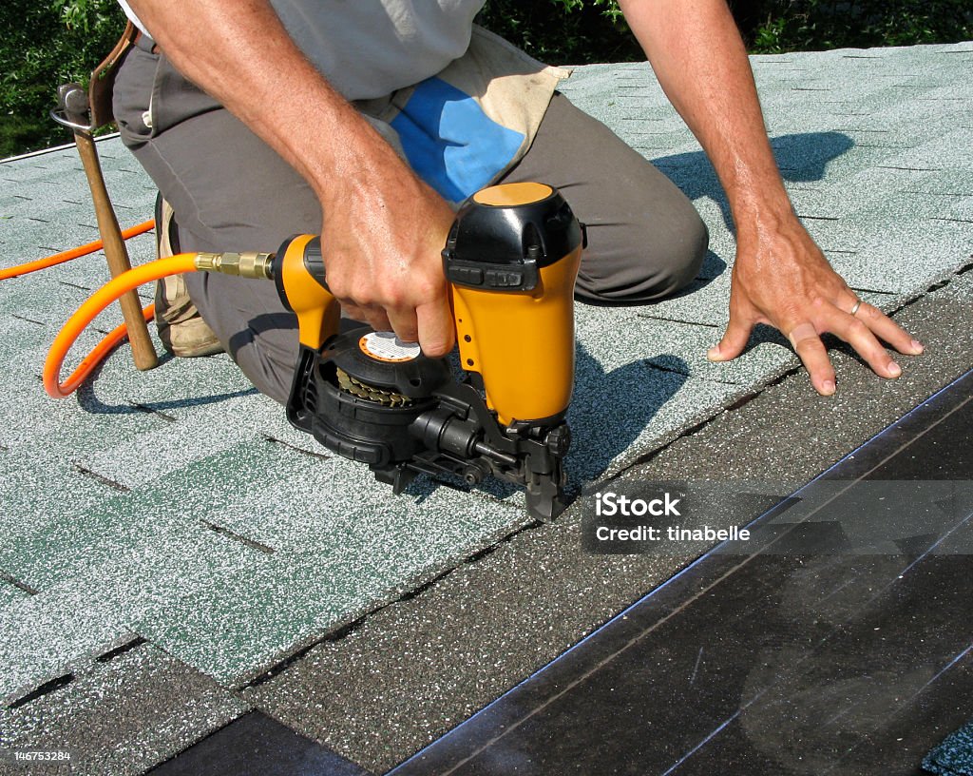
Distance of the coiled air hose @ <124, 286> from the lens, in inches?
55.9 inches.
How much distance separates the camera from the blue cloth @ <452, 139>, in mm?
1623 millimetres.
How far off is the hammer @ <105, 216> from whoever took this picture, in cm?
157.7 centimetres.
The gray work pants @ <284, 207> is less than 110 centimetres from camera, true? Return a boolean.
False
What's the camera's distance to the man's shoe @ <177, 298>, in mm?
1650 millimetres.
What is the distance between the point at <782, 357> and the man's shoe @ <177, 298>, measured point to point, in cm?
68.5 centimetres.
